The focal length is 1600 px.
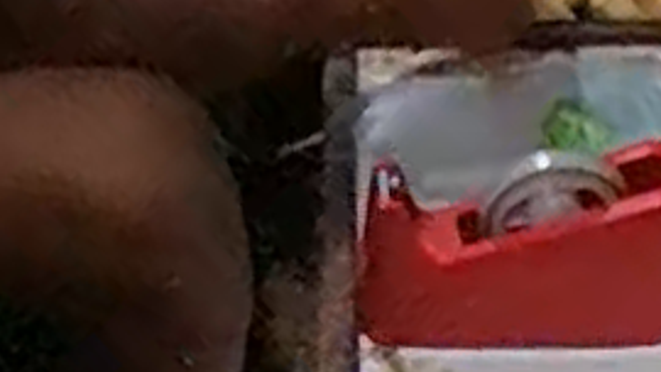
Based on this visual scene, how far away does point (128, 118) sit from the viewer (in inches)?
27.40

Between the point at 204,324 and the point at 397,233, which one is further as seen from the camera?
the point at 397,233

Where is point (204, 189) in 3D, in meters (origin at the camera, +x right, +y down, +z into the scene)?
(-0.059, 0.002, 0.750)

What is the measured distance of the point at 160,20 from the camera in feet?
3.370

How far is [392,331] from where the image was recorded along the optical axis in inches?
36.90

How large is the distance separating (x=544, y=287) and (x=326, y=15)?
0.278m

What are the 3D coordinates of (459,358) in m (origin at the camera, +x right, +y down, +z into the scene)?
(0.075, 0.100, 0.924)

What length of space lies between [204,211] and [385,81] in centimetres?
40.7

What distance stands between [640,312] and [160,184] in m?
0.327

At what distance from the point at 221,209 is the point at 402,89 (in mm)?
392

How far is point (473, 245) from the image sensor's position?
92.1cm

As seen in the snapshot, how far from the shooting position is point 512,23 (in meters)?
1.160

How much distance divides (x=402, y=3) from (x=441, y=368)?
30.7cm

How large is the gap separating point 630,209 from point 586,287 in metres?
0.054

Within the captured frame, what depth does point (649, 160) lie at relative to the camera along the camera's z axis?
3.078 ft

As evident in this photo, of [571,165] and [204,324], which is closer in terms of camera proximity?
[204,324]

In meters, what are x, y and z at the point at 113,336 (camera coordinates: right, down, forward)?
(-0.106, 0.073, 0.779)

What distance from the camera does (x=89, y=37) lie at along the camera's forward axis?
102.7 cm

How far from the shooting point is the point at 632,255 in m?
0.909

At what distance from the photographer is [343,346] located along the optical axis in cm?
93.9
